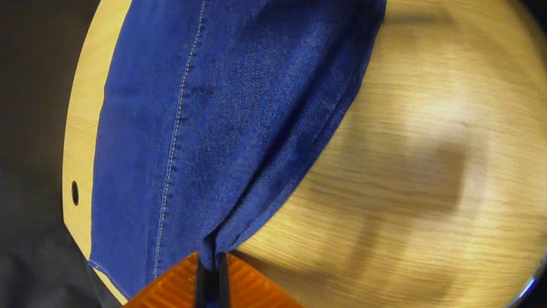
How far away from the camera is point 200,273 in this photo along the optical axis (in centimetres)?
11.1

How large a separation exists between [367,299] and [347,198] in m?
0.071

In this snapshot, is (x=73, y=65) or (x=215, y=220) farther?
(x=73, y=65)

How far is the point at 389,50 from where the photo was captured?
110mm

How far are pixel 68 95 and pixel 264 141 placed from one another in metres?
0.597

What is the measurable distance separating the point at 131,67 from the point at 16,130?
41.1 centimetres

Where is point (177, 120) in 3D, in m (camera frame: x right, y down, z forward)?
(-0.078, -0.032, 0.184)

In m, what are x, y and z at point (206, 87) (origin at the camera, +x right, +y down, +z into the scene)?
(-0.048, -0.057, 0.171)

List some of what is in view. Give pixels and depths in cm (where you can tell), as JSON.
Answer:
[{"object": "table", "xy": [431, 137]}, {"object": "jeans", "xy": [228, 84], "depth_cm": 15.9}]

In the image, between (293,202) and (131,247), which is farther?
(131,247)

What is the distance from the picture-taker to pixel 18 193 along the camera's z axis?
0.323 metres

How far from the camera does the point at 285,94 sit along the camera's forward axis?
0.132 metres

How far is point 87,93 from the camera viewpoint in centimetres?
36.3

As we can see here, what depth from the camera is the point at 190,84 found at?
7.11 inches

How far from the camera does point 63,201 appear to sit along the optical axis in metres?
0.446

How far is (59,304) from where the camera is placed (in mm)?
337

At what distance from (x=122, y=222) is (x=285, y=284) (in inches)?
8.76

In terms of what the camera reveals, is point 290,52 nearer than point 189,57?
Yes
